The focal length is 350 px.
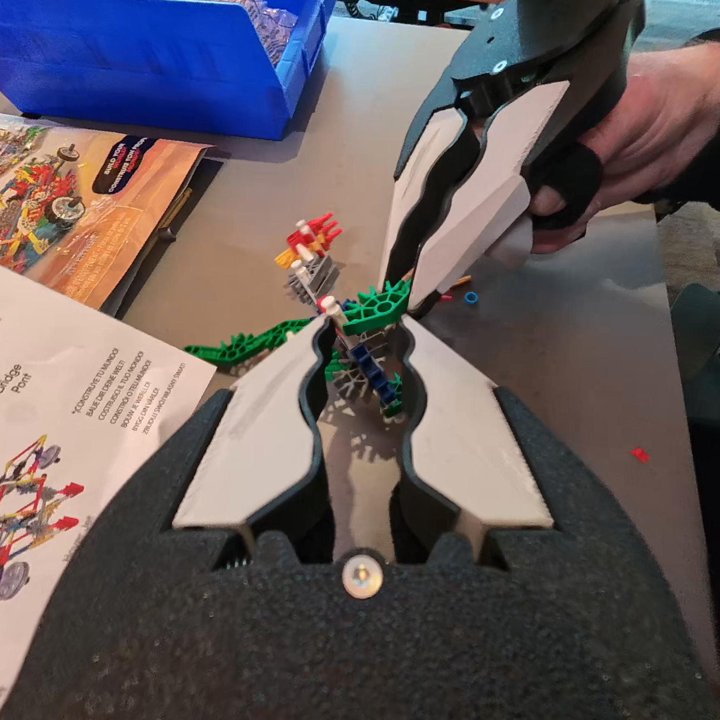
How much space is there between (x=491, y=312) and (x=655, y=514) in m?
0.15

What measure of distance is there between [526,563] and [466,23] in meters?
2.02

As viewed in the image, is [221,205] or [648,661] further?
[221,205]

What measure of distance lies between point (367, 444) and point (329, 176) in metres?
0.24

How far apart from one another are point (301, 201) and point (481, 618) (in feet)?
1.02

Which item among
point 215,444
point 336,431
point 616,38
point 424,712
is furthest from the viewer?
point 336,431

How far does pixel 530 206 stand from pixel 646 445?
0.17 m

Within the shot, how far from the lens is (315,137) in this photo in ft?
1.07

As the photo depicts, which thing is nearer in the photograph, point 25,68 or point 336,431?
point 336,431

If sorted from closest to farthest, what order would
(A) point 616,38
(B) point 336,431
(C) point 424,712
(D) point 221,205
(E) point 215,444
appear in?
(C) point 424,712, (E) point 215,444, (A) point 616,38, (B) point 336,431, (D) point 221,205

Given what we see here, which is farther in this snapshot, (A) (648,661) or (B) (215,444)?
(B) (215,444)

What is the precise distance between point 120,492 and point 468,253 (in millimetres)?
133

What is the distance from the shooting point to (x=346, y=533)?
199 mm

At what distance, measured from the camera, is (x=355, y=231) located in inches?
11.13

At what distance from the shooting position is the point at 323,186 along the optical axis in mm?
303

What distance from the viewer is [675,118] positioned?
156 millimetres

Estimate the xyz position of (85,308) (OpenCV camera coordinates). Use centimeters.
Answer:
(-9.8, -1.9, 12.7)

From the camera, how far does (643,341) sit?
239 mm

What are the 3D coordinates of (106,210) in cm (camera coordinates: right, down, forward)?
(-19.4, -11.5, 27.0)

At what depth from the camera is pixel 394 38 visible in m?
0.39

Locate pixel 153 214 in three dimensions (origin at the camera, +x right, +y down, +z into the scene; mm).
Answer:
(-157, -111, 266)

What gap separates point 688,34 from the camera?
6.775ft

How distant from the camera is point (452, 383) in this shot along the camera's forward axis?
9.5cm
